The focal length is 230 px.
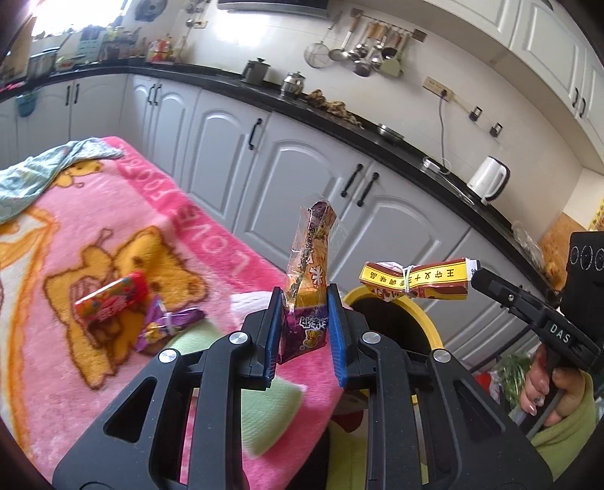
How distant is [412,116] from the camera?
3.247 feet

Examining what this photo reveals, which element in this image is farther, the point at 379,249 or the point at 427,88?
the point at 427,88

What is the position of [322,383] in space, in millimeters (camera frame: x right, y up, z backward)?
(24, -164, -228)

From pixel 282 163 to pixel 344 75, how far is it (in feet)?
2.410

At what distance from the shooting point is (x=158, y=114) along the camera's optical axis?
3.129ft

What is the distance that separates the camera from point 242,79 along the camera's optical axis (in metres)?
1.110

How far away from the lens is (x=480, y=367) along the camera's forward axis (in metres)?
0.728

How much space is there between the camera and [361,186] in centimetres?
72.4

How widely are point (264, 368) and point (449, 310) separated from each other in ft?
3.112

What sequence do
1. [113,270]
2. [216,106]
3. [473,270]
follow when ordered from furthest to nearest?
1. [216,106]
2. [113,270]
3. [473,270]

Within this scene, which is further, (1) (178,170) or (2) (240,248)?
(1) (178,170)

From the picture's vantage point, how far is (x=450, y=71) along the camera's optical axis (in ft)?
2.561

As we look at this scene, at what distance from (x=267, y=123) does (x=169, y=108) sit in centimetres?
62.6

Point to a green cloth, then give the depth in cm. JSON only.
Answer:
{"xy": [268, 414], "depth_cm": 15.5}

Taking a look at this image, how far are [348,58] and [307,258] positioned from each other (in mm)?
1333

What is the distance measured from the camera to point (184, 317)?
0.195 metres

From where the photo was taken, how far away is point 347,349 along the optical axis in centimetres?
7.3

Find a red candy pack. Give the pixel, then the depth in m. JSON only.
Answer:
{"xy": [113, 297], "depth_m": 0.174}

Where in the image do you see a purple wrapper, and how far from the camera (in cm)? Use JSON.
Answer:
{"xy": [165, 324], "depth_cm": 18.7}

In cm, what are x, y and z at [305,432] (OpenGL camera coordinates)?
(0.4, -19.6, -17.5)

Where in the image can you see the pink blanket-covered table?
(56, 377)
